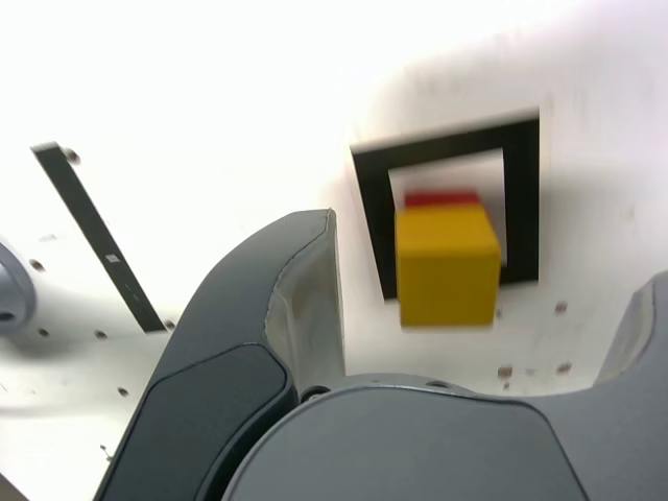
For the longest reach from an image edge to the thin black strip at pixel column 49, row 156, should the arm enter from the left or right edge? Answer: right
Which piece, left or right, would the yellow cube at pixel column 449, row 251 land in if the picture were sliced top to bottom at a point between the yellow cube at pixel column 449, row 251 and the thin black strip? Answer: right
